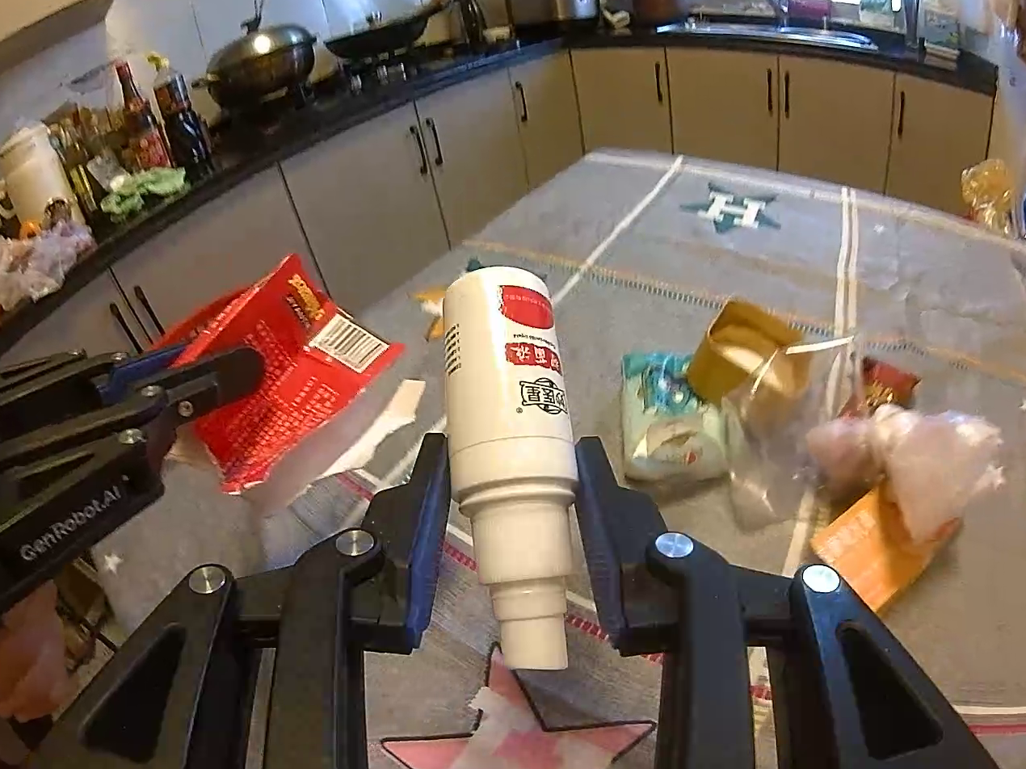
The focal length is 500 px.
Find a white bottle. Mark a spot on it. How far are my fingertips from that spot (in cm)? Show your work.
Where the fingertips would meet: at (510, 455), depth: about 12.9 cm
White bottle: at (514, 470), depth: about 10.3 cm
Forward = object depth - fingertip depth = 10.3 - 12.9 = -2.6 cm
Right of the fingertips: about 0.1 cm
Down from the fingertips: about -0.4 cm
Distance = sqrt(forward^2 + right^2 + down^2) = sqrt((-2.6)^2 + 0.1^2 + (-0.4)^2) = 2.6 cm
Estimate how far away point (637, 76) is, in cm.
145.9
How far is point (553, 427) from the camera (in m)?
0.111
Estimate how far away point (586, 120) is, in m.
1.678
